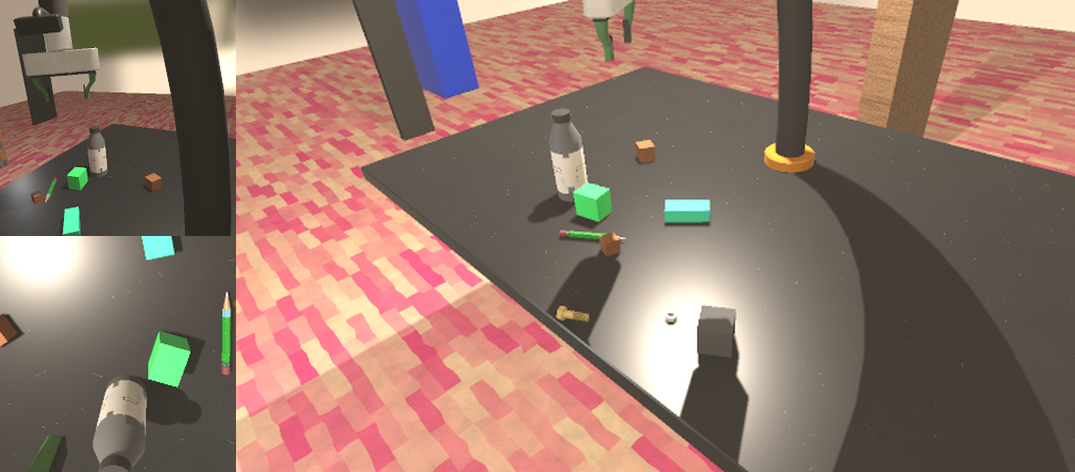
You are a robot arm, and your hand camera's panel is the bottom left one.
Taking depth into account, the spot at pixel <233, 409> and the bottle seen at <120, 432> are 18.5 cm apart.
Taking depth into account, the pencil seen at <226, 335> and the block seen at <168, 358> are 7.9 cm apart.
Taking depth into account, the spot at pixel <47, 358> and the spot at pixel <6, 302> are 8.4 cm apart.
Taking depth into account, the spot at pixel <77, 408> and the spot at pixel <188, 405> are 14.6 cm apart.
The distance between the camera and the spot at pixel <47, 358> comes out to 42.8 cm.
